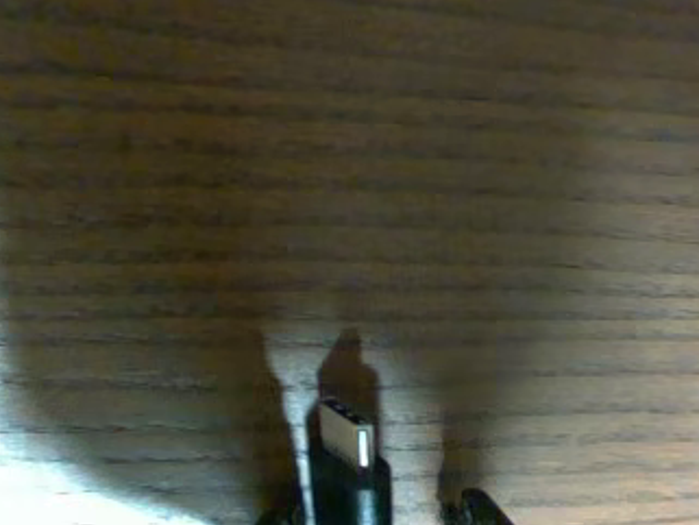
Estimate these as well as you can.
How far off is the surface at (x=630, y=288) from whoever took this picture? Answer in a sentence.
The surface at (x=630, y=288) sits about 85 millimetres away.

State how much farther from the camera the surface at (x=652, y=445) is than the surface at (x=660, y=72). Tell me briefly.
by 20 millimetres

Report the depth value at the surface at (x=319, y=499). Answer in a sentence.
I'd say 89 millimetres.

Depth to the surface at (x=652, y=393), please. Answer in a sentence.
It's roughly 92 millimetres from the lens.

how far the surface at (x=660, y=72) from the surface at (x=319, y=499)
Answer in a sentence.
They're about 64 millimetres apart.

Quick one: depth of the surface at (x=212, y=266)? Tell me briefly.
Close to 76 millimetres.

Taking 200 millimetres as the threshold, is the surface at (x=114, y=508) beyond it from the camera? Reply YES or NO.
NO

